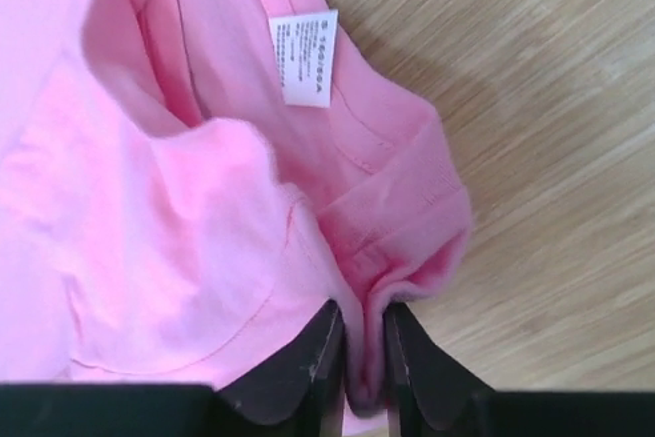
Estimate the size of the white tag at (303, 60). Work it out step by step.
Physical span ~ 3.2 cm
Edges: (303, 15), (303, 105)
Apparent span = 105 - 15 = 90 px
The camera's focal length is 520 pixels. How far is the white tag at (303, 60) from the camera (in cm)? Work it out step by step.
Depth = focal length * physical span / apparent span = 520 * 3.2 / 90 = 18.5 cm
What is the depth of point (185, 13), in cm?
21.0
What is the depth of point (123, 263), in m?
0.26
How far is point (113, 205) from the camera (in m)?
0.25
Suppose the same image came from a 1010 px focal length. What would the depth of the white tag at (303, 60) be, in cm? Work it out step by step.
Depth = focal length * physical span / apparent span = 1010 * 3.2 / 90 = 35.9 cm
